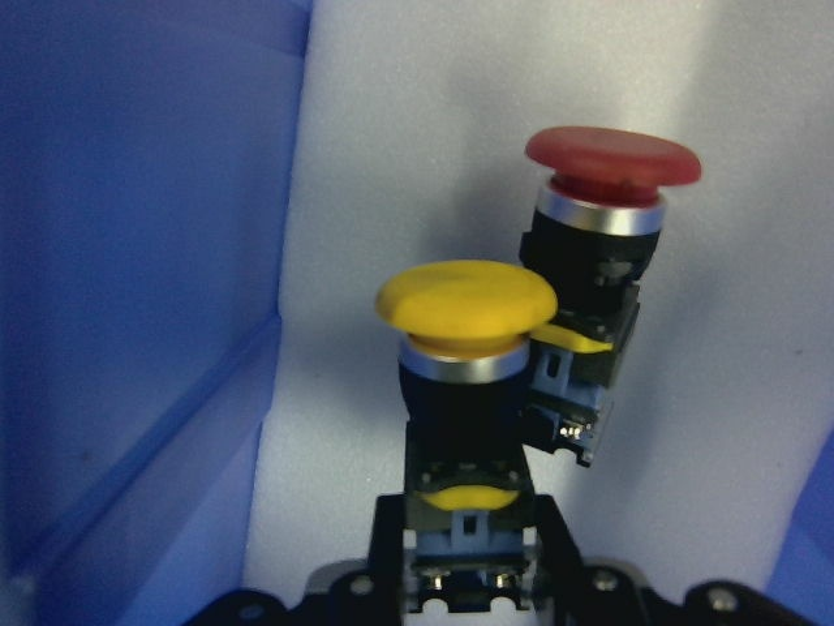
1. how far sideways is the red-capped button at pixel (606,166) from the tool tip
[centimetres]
Right: 3 cm
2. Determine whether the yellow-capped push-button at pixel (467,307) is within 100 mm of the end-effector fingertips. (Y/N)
Y
